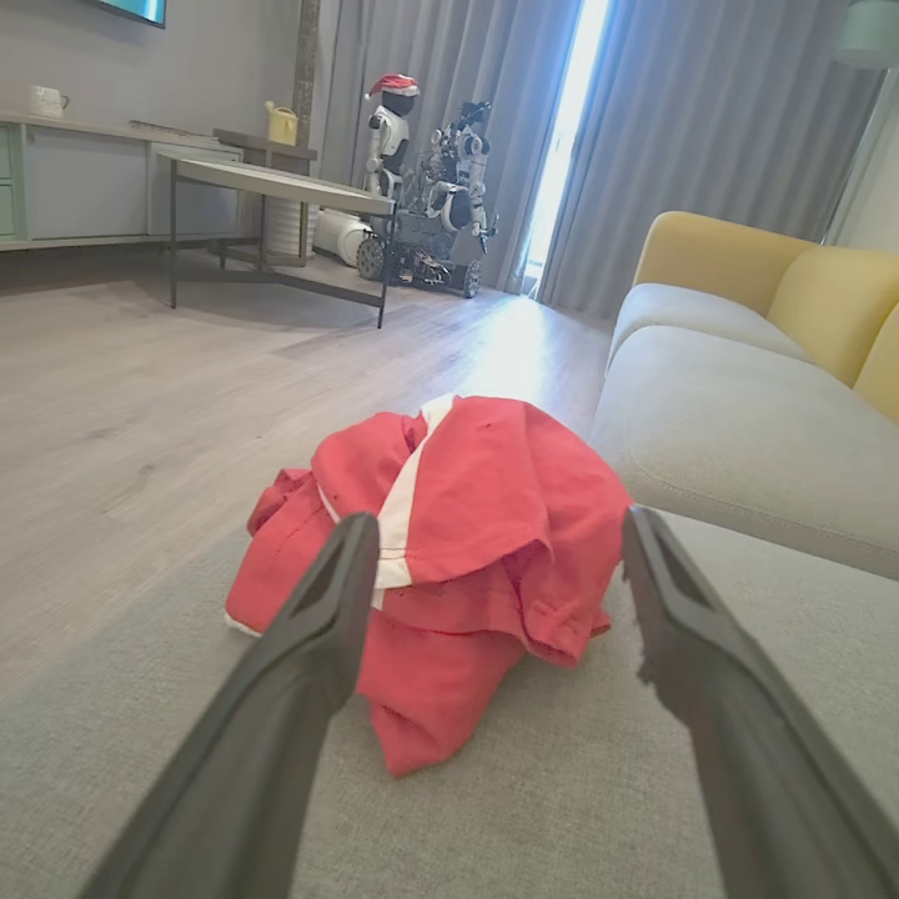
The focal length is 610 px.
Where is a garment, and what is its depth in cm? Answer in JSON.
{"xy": [446, 550], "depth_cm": 26.7}
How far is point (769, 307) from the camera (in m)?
2.712
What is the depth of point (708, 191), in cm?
342.8
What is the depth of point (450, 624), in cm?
26.3
